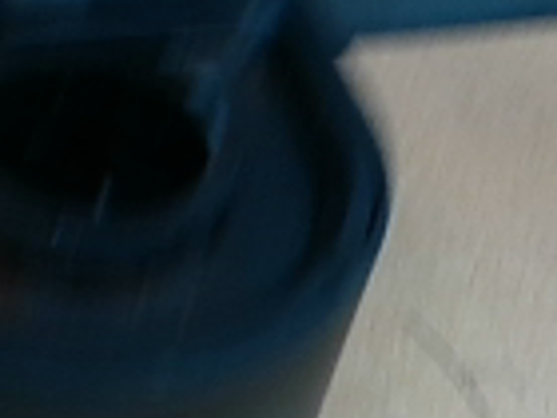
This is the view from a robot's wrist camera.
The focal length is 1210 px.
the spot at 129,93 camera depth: 25 centimetres
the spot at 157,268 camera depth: 22 centimetres
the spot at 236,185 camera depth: 24 centimetres
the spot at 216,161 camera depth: 24 centimetres
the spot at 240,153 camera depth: 25 centimetres
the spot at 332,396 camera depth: 54 centimetres
